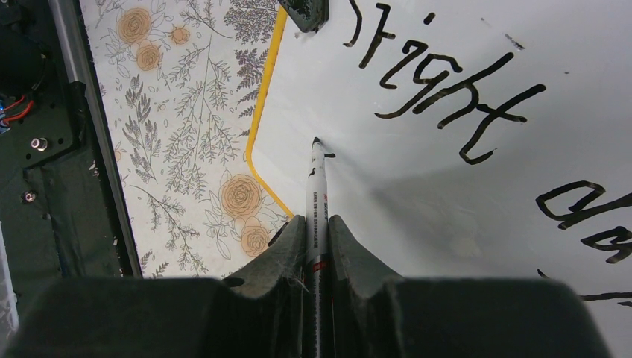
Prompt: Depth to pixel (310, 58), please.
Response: The range from the camera to pixel (310, 58) is 6.2 in.

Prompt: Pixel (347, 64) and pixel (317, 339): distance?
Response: The 3D distance between pixel (347, 64) and pixel (317, 339) comes to 4.4 in.

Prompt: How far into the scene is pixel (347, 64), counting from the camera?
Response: The distance from the camera to pixel (347, 64) is 5.7 in.

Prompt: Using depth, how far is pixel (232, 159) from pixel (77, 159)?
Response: A straight line from pixel (232, 159) to pixel (77, 159) would be 6.7 in long.

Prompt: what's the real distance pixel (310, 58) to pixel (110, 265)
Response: The Euclidean distance from pixel (310, 58) to pixel (110, 265) measures 10.9 in.

